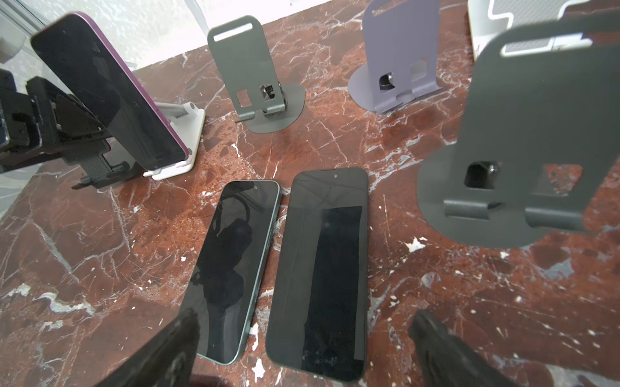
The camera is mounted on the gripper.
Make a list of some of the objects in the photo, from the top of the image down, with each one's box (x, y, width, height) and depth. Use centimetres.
purple phone stand: [348, 0, 91, 113], 17.9 cm
black smartphone: [31, 12, 158, 158], 20.0 cm
dark gray phone stand: [417, 12, 203, 236], 9.6 cm
dark gray phone stand: [207, 16, 98, 118], 21.0 cm
white phone stand: [143, 102, 62, 79], 32.9 cm
black smartphone: [266, 168, 102, 214], 15.4 cm
black smartphone: [180, 181, 101, 184], 19.0 cm

